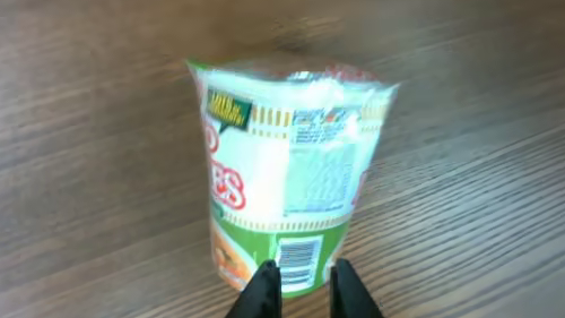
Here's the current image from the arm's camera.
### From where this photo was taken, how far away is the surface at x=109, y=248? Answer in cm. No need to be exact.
22cm or so.

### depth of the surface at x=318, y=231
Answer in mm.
Its depth is about 164mm.

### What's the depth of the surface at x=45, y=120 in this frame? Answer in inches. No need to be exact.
8in.

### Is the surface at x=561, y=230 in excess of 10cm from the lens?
Yes.

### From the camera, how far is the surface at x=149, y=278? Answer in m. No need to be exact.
Approximately 0.23m.

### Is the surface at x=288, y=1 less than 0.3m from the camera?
Yes.

